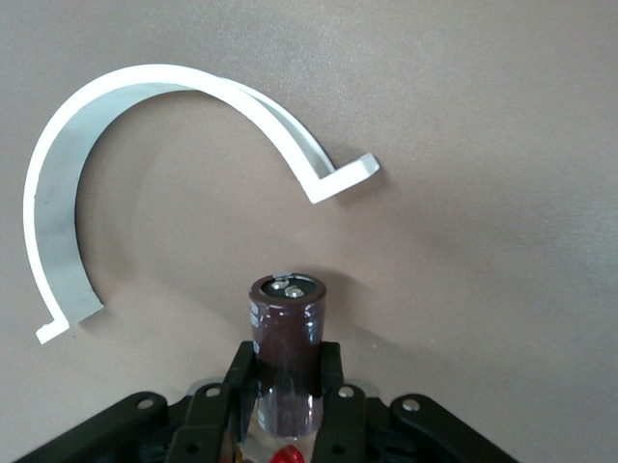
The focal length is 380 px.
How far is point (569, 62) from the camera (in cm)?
13.5
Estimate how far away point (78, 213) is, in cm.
20.5
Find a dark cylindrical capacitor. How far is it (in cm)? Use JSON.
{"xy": [288, 306], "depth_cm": 14.1}
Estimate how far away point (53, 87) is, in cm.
18.9
